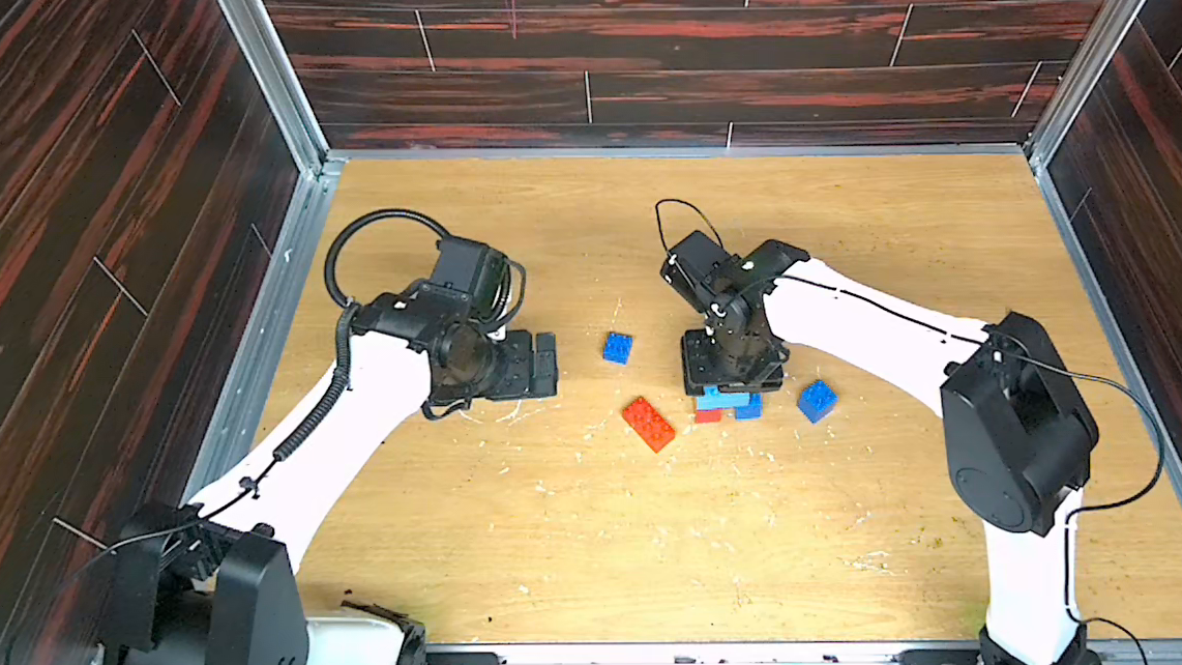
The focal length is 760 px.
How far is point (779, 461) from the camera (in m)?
0.906
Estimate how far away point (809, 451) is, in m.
0.914
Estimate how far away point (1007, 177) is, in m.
1.199
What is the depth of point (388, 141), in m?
1.245
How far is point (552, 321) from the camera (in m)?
1.038
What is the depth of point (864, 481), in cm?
89.5
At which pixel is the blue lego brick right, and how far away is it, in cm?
(816, 402), 91.7 cm
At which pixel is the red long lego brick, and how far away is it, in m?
(645, 420), 0.922 m
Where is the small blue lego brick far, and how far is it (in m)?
(616, 348), 0.980 m
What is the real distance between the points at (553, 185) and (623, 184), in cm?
11.0
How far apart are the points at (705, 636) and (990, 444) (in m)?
0.441
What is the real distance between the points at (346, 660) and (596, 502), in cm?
35.4
